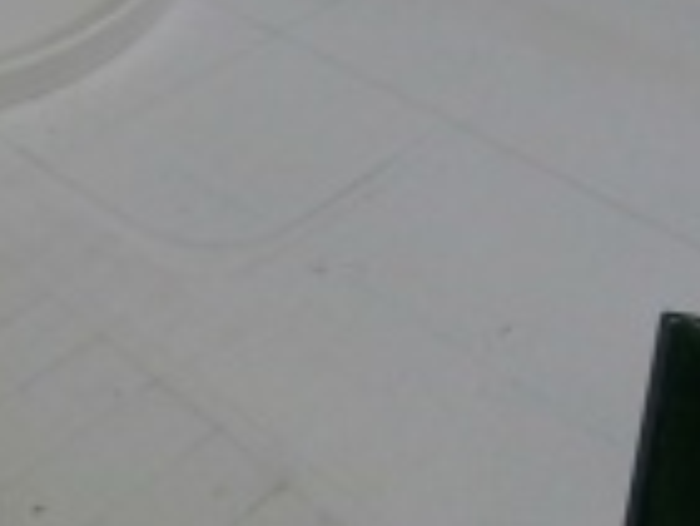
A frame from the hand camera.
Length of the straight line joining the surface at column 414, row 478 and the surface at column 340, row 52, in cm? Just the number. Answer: 16.6
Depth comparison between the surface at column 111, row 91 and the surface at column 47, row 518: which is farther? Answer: surface at column 111, row 91
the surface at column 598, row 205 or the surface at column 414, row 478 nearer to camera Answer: surface at column 414, row 478
